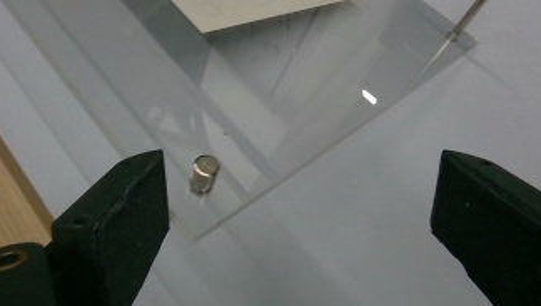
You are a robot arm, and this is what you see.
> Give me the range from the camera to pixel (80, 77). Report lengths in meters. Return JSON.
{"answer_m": 0.173}
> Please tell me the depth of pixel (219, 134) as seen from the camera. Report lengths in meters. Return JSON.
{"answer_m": 0.171}
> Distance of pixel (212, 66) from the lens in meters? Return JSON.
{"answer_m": 0.193}
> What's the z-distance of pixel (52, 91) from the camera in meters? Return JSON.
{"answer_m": 0.167}
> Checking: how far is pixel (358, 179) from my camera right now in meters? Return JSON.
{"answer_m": 0.175}
